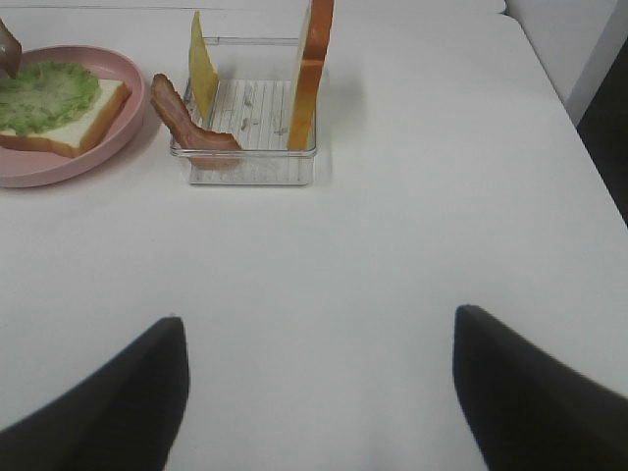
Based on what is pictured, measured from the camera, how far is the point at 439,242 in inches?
16.87

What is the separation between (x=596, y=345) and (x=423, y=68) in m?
0.369

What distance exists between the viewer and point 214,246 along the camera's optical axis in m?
0.424

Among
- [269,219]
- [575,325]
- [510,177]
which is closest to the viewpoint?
[575,325]

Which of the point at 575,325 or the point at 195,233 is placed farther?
the point at 195,233

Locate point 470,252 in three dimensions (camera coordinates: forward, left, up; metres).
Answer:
(0.423, -0.135, -0.030)

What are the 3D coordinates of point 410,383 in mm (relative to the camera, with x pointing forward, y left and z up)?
(347, -69, -117)

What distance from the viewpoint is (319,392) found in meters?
0.343

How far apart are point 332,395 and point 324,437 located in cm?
2.8

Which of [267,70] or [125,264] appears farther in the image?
[267,70]

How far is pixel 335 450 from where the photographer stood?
318 millimetres

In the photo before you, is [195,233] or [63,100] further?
[63,100]

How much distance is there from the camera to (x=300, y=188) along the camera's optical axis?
1.540ft

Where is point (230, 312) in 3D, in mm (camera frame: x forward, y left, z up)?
(383, 65, -74)

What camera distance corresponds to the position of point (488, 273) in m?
0.409

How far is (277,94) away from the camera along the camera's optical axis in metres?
0.563

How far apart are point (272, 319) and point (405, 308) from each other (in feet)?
0.344

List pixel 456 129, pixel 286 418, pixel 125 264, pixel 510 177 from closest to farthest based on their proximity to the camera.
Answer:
pixel 286 418 → pixel 125 264 → pixel 510 177 → pixel 456 129

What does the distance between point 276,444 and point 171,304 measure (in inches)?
5.34

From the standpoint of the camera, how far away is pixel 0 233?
16.99 inches

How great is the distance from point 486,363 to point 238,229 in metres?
0.352

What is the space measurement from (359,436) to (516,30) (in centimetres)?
56.3

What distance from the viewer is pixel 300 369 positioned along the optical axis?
35.3cm
